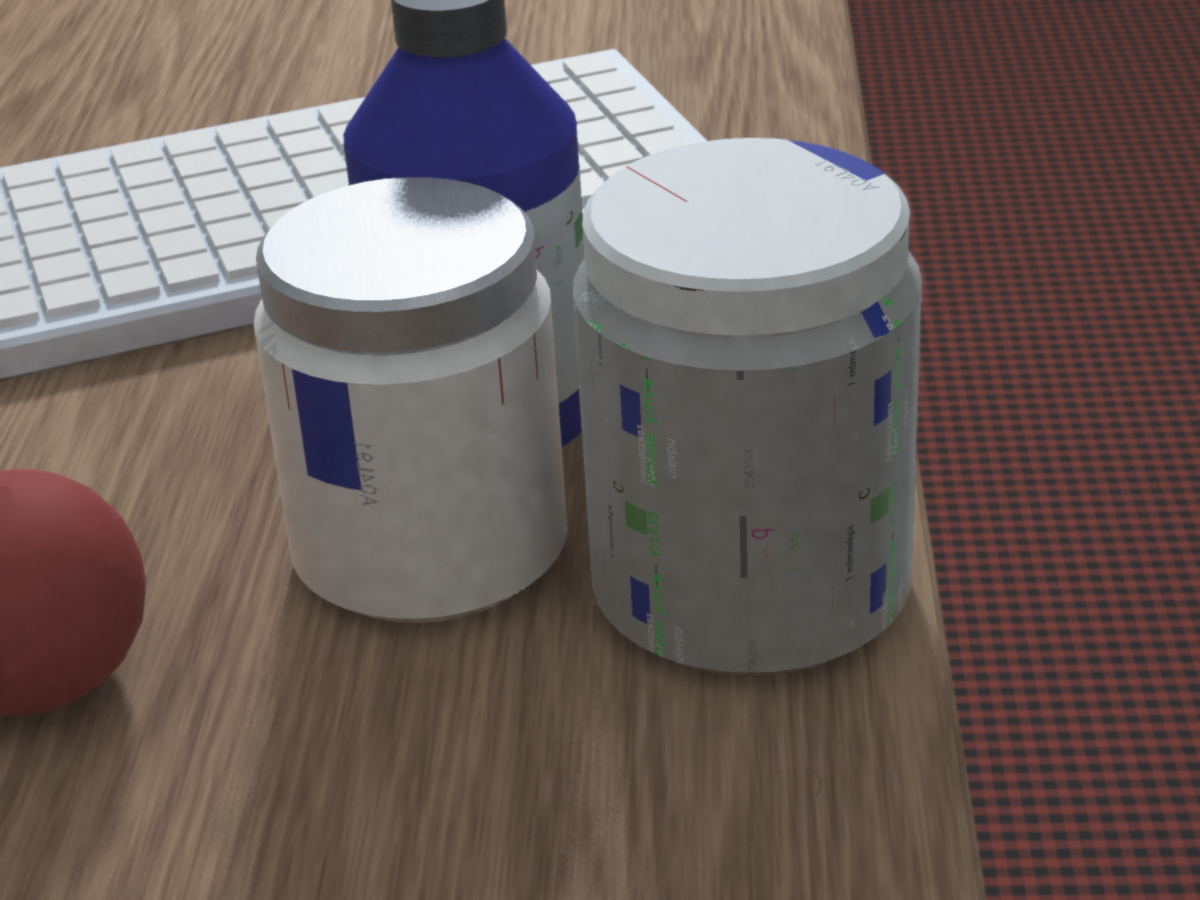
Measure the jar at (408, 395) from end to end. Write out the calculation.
Actual size ≈ 11.3 cm
Endpoints: (392, 179), (426, 621)
Size in the image = √((426 - 392)² + (621 - 179)²) = 443 px
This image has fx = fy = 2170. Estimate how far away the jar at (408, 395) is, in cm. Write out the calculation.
Distance = focal length × actual size / size in the image = 2170 × 11.3 / 443 = 55.4 cm
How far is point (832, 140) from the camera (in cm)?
78.7
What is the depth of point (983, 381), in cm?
209.5
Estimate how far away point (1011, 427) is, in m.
2.025
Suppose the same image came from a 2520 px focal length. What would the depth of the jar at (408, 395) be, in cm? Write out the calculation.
Distance = focal length × actual size / size in the image = 2520 × 11.3 / 443 = 64.3 cm
